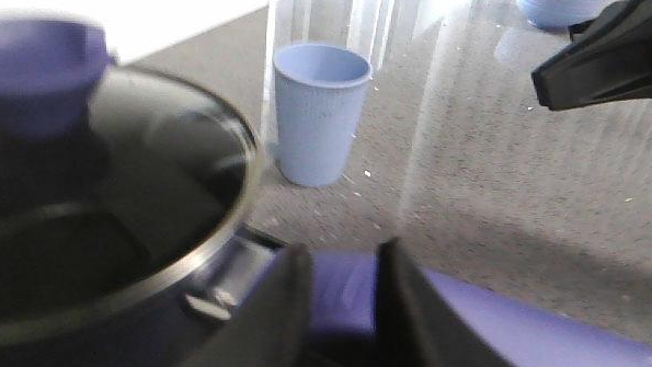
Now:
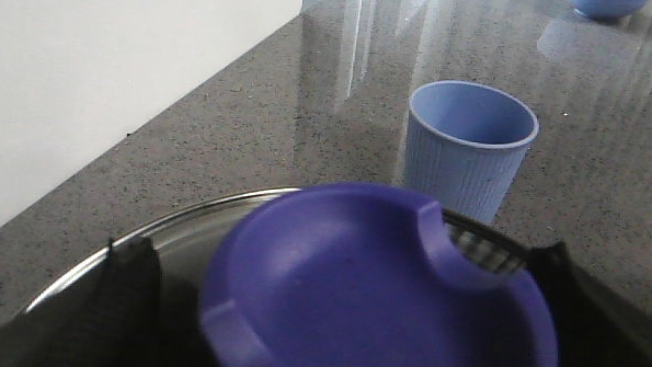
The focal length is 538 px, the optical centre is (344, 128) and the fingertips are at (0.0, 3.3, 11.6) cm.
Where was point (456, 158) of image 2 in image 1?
[297, 94]
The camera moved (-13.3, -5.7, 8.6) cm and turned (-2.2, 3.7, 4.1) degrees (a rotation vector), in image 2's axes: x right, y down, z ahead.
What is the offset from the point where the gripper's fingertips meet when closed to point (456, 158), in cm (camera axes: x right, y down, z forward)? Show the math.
Match in image 1: (297, 94)
Lens distortion: small
Without the rotation = (297, 94) rotated by (2.2, -3.7, -4.1) degrees = (258, 78)
Disparity in x = 258 - 456 = -198 px
Pixels from centre = 258 - 344 = -86 px
Depth = (focal length * move right - pixels from centre * move ahead) / disparity = (538 * (-13.3) - (-86) * 8.6) / (-198) = (-7155.4 - (-739.6)) / (-198) = -6415.8 / (-198) = 32.4 cm
Right of the camera = (x - centre x) * depth / focal length = (456 - 344) * 32.4 / 538 = 6.7 cm
Down from the camera = (y - centre y) * depth / focal length = (158 - 128) * 32.4 / 538 = 1.8 cm
Offset = (right, down, depth) - fingertips = (6.7, 1.8, 32.4) - (0.0, 3.3, 11.6) = (6.7, -1.5, 20.8) cm
Between the fingers? no
